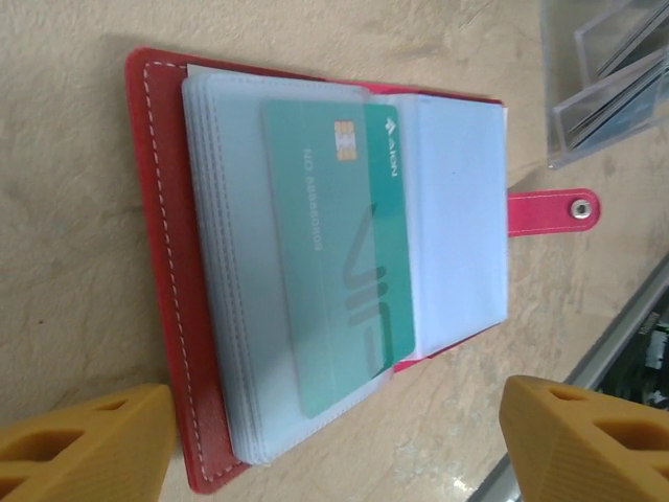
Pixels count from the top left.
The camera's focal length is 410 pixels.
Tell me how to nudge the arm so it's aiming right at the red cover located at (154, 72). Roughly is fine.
40 millimetres left, then 68 millimetres up
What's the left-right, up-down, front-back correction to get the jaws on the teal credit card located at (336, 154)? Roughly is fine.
0 millimetres right, then 45 millimetres up, then 45 millimetres forward
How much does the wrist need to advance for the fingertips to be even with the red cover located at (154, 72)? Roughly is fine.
27 millimetres
